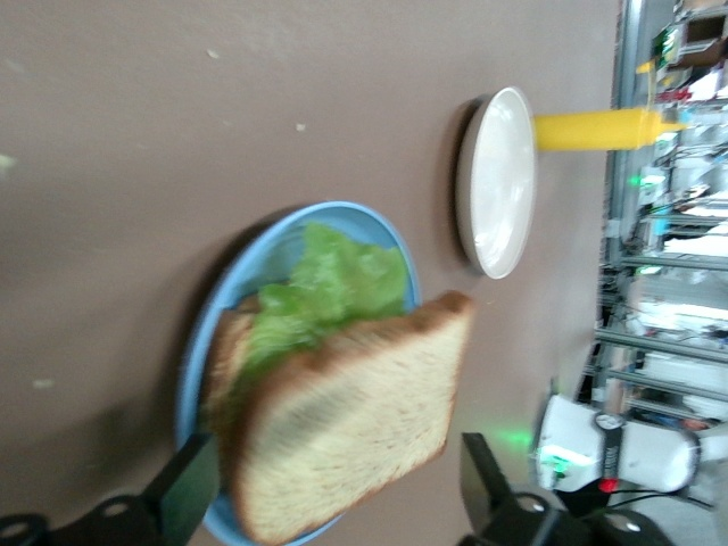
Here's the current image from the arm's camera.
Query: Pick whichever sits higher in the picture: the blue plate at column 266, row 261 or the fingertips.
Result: In the picture, the blue plate at column 266, row 261 appears higher than the fingertips.
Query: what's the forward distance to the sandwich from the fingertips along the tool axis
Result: About 36 mm.
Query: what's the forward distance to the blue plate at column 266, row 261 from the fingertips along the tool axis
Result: About 64 mm.
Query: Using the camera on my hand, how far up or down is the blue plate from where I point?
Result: 65 mm up.
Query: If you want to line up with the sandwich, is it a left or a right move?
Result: Looks like left.
